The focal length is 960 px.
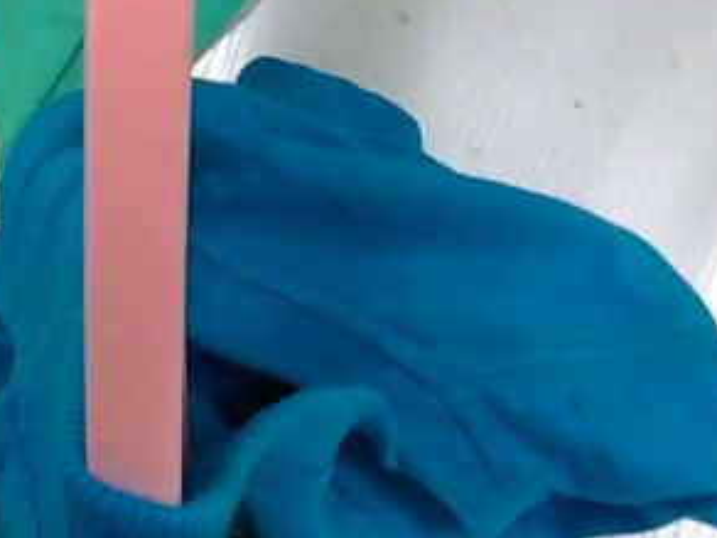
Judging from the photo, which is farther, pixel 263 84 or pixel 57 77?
pixel 57 77

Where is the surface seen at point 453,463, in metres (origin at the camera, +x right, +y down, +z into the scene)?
(0.023, 0.047, 0.236)

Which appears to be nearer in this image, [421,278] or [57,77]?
[421,278]

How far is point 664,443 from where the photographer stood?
0.251m

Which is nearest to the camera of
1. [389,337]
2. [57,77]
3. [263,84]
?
[389,337]

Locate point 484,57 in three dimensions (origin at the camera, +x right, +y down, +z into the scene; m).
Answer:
(0.040, -0.068, 0.337)

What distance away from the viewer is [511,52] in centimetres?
33.8

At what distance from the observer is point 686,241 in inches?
12.91

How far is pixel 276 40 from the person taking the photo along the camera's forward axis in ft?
1.092

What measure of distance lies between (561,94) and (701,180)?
0.052 meters

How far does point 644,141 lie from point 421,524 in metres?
0.157

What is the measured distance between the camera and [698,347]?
266 millimetres

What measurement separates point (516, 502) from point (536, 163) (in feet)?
0.411

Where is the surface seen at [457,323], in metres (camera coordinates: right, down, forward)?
(0.023, 0.013, 0.238)

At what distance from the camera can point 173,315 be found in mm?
76

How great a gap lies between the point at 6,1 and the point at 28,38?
16mm

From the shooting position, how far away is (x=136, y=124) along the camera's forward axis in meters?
0.073

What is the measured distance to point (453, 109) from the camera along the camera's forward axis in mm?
332

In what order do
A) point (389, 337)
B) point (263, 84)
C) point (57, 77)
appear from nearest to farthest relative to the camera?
point (389, 337) → point (263, 84) → point (57, 77)

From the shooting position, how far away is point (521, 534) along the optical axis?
275 mm

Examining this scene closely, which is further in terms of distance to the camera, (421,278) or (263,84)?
(263,84)

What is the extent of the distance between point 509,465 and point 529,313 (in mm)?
38
